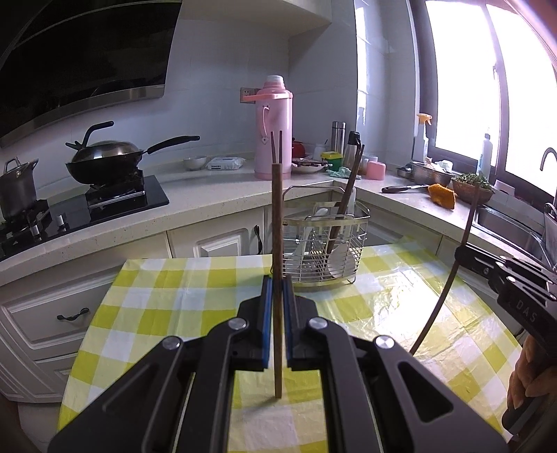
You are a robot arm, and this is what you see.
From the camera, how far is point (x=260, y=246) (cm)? 69 cm
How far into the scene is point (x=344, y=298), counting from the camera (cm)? 36 cm
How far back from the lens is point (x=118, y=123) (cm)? 69 cm
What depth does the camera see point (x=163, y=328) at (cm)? 28 cm
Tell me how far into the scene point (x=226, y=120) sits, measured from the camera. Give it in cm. 100 cm
